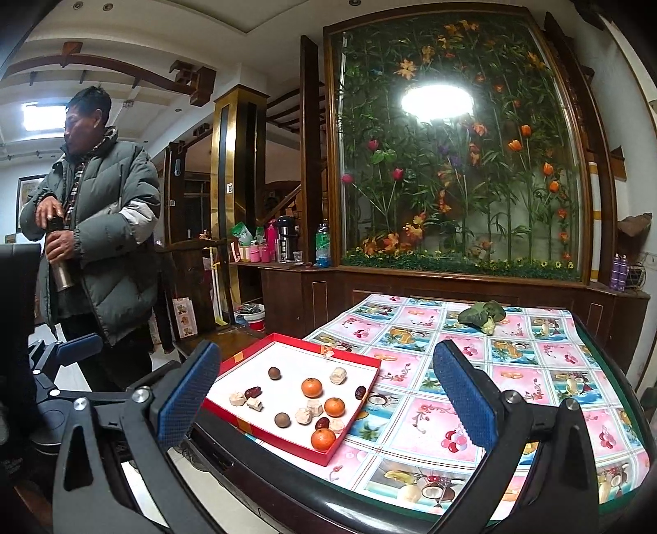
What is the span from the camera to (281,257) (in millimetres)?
2090

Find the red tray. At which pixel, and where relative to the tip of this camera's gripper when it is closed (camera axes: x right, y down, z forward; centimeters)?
(263, 433), offset (-8.4, 18.0, 14.8)

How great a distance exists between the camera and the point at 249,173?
2.29 meters

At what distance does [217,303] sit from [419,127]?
221.7cm

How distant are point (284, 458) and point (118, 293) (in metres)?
0.60

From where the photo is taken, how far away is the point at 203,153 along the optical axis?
11.955 ft

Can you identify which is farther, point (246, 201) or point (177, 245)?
point (246, 201)

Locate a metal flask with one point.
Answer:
[62, 275]

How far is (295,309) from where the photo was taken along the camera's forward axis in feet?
6.04

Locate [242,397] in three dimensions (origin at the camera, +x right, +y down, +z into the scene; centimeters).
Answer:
(-13.2, 20.3, 35.3)

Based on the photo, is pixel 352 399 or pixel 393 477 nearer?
pixel 393 477

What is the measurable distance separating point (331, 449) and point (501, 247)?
1536mm

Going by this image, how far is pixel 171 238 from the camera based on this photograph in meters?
3.27

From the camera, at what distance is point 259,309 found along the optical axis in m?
2.15

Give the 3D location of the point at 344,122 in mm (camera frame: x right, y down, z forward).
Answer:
(142, -1102, 1644)

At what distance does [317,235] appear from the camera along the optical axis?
1.79m

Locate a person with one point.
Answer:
(107, 247)

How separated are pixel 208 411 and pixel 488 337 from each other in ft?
2.18

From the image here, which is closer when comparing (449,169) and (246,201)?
(449,169)

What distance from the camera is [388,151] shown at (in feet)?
5.02
